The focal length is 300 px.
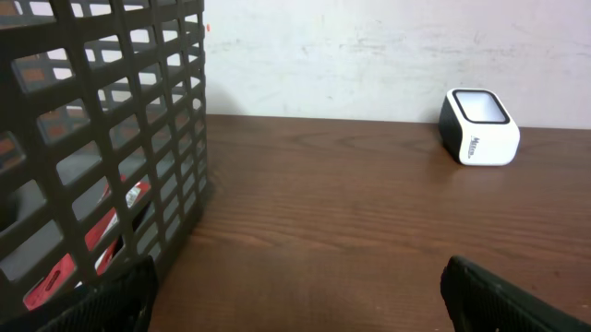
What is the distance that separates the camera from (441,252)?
320 millimetres

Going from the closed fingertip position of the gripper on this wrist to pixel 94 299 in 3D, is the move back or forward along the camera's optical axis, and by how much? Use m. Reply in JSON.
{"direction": "back", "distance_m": 0.025}

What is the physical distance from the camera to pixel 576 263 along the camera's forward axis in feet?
1.02

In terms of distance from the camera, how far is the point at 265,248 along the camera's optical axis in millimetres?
321

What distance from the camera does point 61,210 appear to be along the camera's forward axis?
0.15m

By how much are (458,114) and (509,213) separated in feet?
0.55

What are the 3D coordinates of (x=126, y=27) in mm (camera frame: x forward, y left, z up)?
(171, 100, 81)

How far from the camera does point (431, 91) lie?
1.885 ft

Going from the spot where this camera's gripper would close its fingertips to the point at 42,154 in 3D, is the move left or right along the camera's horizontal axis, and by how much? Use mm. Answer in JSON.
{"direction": "left", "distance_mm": 114}

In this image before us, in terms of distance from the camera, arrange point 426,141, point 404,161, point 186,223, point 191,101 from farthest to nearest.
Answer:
1. point 426,141
2. point 404,161
3. point 186,223
4. point 191,101

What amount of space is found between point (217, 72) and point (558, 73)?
633 millimetres

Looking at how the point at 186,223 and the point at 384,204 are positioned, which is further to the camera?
the point at 384,204

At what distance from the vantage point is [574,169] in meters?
0.47

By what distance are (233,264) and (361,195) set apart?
0.622 ft

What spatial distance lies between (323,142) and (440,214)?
0.23 metres

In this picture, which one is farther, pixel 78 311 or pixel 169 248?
pixel 169 248

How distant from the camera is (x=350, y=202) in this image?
39.0 centimetres

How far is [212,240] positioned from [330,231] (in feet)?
0.43

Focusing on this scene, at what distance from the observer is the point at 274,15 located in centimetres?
52.0

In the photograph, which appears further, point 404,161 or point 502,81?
point 502,81

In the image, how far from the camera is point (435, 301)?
0.27 metres

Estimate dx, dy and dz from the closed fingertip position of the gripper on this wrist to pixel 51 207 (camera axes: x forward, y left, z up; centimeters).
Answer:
(4.6, 11.7, 1.4)

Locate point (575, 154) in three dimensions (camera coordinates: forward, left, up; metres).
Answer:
(0.505, -0.471, 0.021)

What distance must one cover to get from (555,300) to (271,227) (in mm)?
284

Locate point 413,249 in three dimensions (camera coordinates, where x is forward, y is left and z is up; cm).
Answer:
(32.4, -12.4, -8.9)

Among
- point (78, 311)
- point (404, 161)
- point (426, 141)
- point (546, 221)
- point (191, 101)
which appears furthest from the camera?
point (426, 141)

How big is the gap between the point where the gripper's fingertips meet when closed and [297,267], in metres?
0.22
